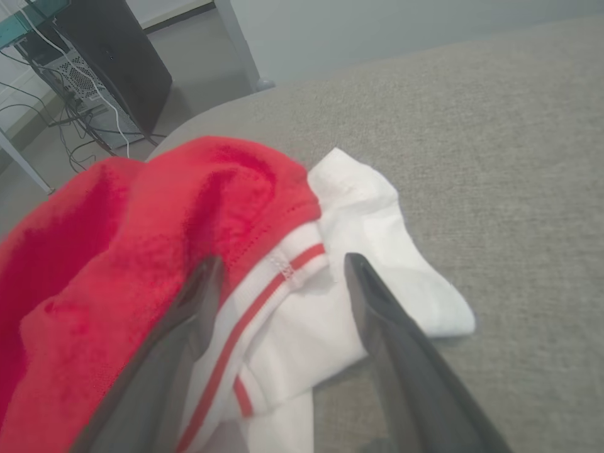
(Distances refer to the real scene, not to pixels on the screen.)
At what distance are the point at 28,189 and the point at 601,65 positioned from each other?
1.874 metres

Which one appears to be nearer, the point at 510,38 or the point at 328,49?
the point at 510,38

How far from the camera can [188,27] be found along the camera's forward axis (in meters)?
2.115

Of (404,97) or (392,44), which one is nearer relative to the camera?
(404,97)

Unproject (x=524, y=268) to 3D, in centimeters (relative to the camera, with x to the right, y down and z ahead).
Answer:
(7.3, 1.4, 10.2)

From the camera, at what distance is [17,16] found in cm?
75.8

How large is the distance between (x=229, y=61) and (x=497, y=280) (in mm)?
1664

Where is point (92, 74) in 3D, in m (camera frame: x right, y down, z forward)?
(-0.692, -0.503, 0.992)

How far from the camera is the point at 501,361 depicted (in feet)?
0.291

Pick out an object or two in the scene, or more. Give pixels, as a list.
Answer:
- red-and-white garment [139,252]

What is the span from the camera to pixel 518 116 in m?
0.145

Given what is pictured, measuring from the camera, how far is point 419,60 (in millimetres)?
211

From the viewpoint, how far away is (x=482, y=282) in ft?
0.341

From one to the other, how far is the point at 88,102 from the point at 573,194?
1.334 m

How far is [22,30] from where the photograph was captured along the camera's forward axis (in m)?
0.775

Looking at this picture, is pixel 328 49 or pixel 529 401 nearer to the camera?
pixel 529 401

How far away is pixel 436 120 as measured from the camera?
0.161 meters

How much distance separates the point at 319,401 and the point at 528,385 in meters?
0.060
